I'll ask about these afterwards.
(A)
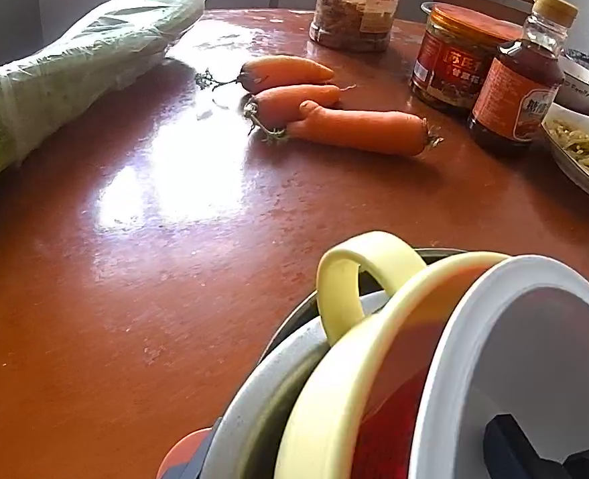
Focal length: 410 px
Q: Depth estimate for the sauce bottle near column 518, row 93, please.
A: approximately 27.8 cm
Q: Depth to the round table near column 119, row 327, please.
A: approximately 18.4 cm
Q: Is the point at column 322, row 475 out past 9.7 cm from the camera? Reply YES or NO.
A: NO
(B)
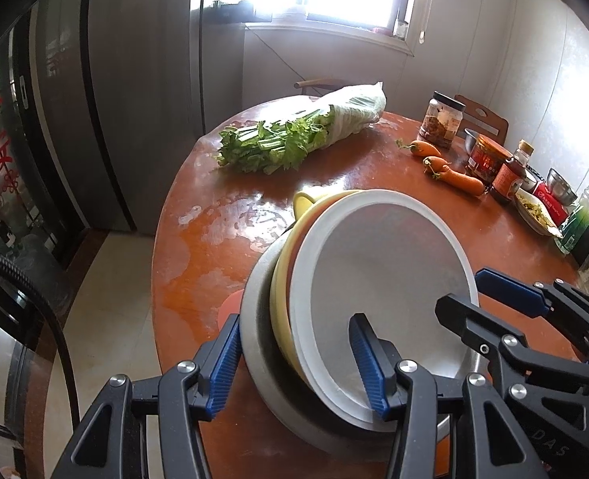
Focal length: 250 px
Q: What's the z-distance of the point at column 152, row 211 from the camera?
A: approximately 102.8 cm
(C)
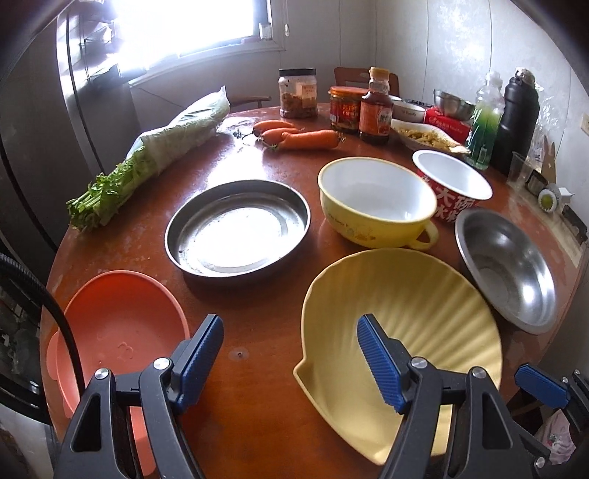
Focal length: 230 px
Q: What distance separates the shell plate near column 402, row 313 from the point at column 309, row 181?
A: approximately 19.9 cm
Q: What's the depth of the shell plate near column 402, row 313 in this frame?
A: approximately 14.7 cm
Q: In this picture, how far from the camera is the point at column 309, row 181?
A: approximately 27.7 cm
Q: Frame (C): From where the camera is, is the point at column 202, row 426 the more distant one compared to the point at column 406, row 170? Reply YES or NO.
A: NO
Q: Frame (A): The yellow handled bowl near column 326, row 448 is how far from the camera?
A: approximately 5.9 cm
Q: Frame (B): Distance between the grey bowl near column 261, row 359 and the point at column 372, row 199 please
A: approximately 8.1 cm
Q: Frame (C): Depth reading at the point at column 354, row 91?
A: approximately 34.1 cm
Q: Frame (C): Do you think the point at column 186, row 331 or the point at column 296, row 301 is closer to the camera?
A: the point at column 186, row 331
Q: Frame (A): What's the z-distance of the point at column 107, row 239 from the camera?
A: approximately 22.2 cm
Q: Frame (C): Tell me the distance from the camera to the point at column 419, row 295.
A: approximately 15.1 cm
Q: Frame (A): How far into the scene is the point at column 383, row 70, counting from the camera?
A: approximately 42.6 cm
